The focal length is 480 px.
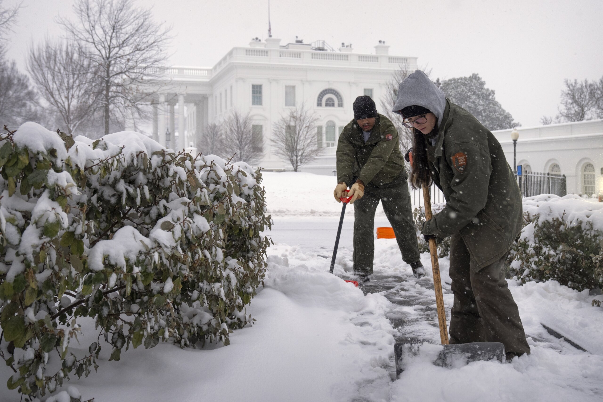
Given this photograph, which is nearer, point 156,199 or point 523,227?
point 156,199

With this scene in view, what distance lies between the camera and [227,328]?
288 centimetres

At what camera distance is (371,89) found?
2126 inches

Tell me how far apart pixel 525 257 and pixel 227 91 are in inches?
1998

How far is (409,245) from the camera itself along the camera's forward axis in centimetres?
527

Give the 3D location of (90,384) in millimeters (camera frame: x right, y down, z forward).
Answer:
(-1033, 900, 2363)

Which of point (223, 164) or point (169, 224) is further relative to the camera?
point (223, 164)

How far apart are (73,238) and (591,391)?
264 centimetres

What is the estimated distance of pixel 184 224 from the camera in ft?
7.54

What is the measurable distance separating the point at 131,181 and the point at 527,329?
3011 millimetres

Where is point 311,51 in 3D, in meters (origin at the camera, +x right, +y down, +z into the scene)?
(1.12, -16.34, 52.69)

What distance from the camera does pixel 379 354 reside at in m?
3.08

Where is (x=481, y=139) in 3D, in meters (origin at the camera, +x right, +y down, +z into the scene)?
(1.01, -0.35, 2.71)

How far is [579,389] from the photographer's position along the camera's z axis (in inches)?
101

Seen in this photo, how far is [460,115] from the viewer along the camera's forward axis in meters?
2.80

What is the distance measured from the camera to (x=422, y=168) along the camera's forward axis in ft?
10.7

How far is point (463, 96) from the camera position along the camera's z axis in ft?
184

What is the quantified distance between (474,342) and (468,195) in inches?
37.5

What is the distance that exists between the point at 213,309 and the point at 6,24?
20485mm

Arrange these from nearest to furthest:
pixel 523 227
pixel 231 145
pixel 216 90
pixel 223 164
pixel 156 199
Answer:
pixel 156 199
pixel 223 164
pixel 523 227
pixel 231 145
pixel 216 90

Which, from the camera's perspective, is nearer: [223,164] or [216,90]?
[223,164]

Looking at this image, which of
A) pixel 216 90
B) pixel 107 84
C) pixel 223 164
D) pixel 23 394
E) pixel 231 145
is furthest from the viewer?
pixel 216 90

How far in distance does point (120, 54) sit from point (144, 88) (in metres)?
6.24
